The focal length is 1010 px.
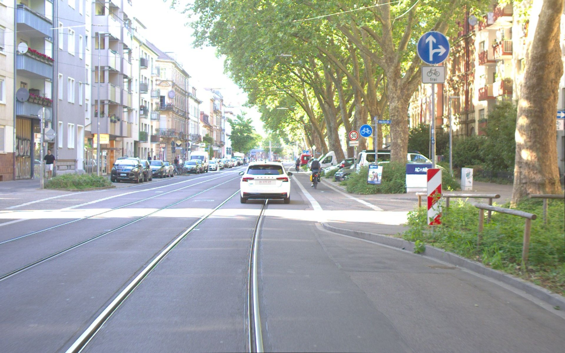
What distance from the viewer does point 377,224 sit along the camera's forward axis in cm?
2395

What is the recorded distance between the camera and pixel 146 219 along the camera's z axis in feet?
81.5

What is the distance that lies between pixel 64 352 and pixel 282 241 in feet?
36.4

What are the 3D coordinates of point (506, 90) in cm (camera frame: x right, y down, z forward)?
(1631, -593, 7273)

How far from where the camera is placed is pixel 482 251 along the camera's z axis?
1576cm

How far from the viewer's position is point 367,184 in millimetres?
47139

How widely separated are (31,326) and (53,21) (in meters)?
57.5

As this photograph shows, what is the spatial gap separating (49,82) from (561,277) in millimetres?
57429

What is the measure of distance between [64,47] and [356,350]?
209 ft

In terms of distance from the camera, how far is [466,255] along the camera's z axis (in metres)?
15.8

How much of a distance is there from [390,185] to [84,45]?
36.7 meters

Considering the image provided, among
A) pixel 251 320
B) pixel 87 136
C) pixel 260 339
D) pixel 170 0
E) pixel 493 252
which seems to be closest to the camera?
pixel 260 339

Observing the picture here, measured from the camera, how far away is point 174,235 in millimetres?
19879

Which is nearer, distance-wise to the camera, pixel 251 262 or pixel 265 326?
pixel 265 326

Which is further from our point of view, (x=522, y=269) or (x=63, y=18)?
(x=63, y=18)

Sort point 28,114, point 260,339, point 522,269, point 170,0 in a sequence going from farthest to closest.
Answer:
point 28,114 → point 170,0 → point 522,269 → point 260,339

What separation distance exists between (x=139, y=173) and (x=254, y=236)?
46333mm

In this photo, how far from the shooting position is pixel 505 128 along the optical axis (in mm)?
63851

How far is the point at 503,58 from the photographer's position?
79952 millimetres

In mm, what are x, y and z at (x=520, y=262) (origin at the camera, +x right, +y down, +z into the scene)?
(3449, 1286, 14512)

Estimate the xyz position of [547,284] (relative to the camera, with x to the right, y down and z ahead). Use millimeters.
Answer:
(3322, 1376, 12537)

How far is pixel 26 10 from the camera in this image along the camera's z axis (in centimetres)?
5915

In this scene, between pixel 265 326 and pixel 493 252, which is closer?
pixel 265 326
